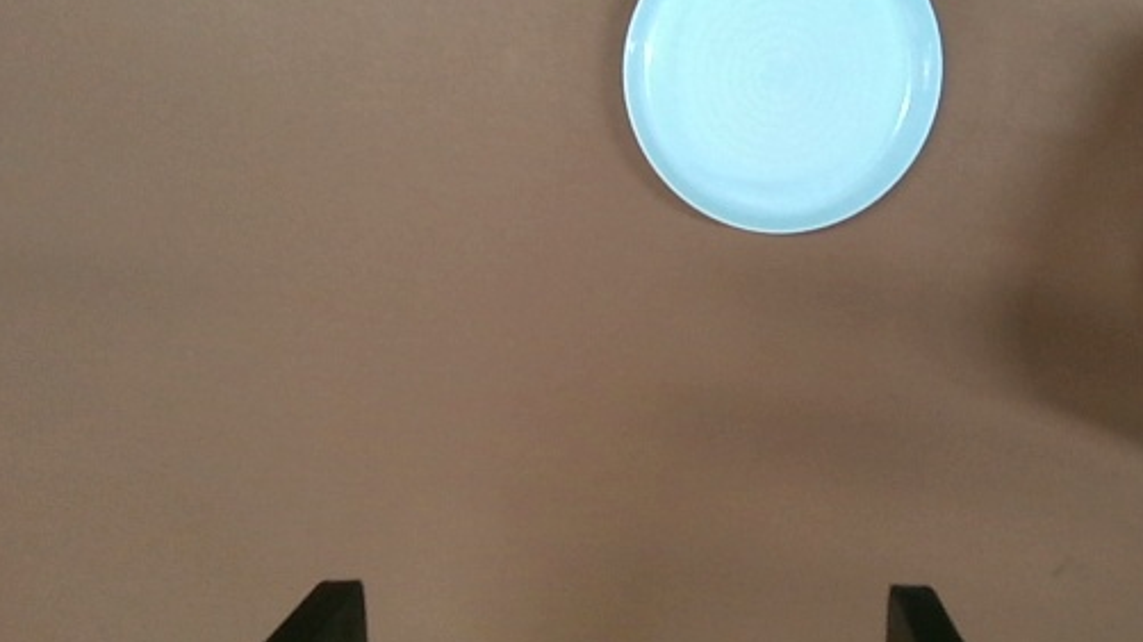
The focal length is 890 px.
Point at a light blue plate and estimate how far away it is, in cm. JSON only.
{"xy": [782, 53], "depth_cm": 52.4}
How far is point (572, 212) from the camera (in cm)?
54.3
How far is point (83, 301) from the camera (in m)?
0.543
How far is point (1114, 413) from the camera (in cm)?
58.6
